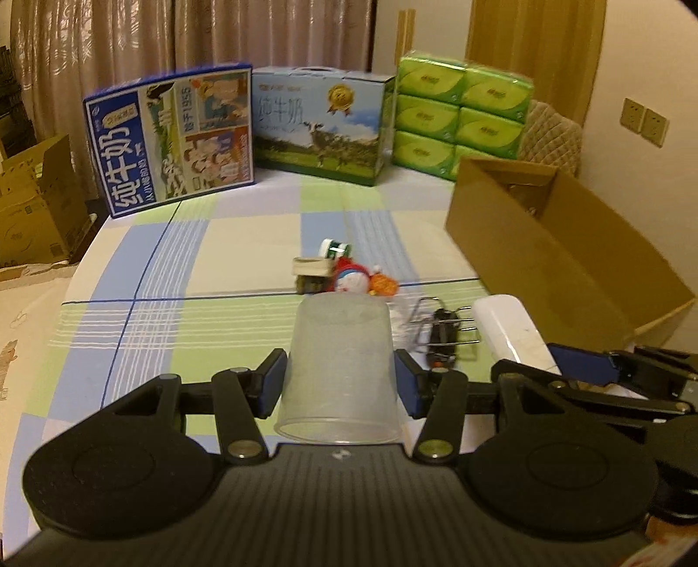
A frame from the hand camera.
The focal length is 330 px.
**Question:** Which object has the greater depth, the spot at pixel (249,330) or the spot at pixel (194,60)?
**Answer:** spot at pixel (194,60)

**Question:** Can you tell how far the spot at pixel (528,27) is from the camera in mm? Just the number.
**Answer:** 549

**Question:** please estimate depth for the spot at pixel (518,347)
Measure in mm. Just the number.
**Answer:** 163

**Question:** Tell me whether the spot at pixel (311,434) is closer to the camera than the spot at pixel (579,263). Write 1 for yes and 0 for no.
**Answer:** 1

